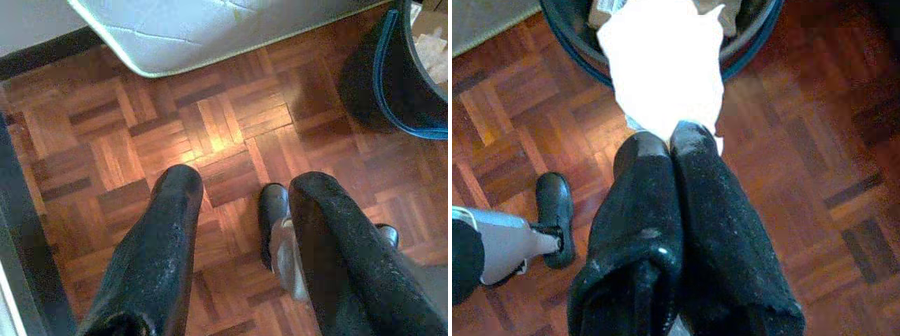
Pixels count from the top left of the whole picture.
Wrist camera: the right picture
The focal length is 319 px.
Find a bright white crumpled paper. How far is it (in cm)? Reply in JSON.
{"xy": [660, 60], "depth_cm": 10.7}
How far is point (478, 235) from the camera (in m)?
0.327
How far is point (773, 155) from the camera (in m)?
0.644
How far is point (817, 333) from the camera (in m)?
0.649
